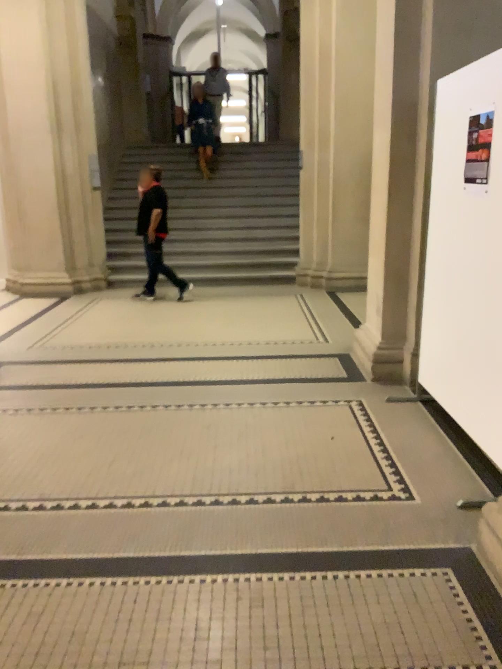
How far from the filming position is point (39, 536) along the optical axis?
231cm

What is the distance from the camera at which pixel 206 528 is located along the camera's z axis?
2.34 metres

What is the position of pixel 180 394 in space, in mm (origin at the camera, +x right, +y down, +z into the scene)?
(-482, 468, 3875)

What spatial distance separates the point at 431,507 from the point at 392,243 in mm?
2016

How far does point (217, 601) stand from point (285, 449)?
46.4 inches

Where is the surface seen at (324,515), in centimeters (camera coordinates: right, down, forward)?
(32, 81, 241)

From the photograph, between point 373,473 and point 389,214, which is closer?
point 373,473

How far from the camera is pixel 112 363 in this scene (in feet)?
14.8

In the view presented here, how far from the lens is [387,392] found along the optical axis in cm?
380

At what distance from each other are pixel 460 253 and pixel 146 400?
2.19 m

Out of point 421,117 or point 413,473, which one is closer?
point 413,473

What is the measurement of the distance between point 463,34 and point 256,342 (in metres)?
2.75

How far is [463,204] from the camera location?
109 inches

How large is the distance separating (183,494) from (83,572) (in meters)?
0.61

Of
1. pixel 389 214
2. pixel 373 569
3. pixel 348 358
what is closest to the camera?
pixel 373 569

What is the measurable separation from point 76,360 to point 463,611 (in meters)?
3.50

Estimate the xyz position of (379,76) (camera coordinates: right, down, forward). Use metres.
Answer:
(0.86, -1.67, 3.71)

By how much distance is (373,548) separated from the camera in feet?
7.18

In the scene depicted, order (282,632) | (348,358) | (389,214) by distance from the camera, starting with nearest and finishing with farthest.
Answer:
(282,632) < (389,214) < (348,358)

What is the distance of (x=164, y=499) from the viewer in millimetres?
2557

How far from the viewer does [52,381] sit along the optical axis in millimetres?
4117

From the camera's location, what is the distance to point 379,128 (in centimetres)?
380

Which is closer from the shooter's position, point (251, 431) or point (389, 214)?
point (251, 431)
